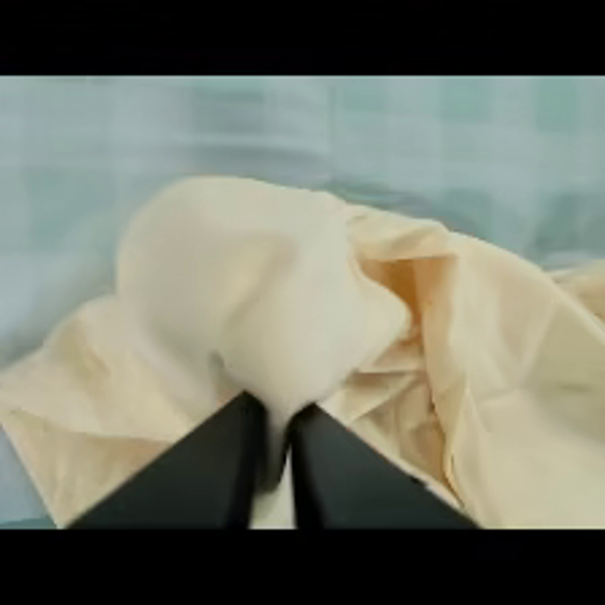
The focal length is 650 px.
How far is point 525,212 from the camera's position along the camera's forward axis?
41.7 cm

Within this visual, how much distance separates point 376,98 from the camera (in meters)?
0.362

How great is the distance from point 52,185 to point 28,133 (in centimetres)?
2.4

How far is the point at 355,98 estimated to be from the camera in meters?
0.356

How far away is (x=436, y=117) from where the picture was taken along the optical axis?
382 millimetres

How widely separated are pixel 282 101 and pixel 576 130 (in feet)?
0.733

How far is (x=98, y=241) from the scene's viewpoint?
0.961ft

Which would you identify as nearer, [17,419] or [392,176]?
[17,419]

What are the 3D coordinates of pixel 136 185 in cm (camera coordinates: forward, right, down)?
(30.1, -6.7, -5.9)

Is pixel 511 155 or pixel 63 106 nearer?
pixel 63 106

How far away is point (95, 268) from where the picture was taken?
292 millimetres

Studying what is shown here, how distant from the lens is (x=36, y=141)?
0.281 metres

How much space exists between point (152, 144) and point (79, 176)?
0.038 m

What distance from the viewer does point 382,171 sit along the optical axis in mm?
364

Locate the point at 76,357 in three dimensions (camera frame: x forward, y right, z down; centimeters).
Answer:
(28.5, -9.0, 2.0)

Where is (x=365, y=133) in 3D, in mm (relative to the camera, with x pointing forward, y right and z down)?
(359, 47, -99)

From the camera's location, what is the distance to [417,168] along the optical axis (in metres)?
0.376

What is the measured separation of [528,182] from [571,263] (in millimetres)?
66

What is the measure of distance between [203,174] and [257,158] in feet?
0.102

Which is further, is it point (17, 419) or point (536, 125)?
point (536, 125)

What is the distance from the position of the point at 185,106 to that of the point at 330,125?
8.2cm
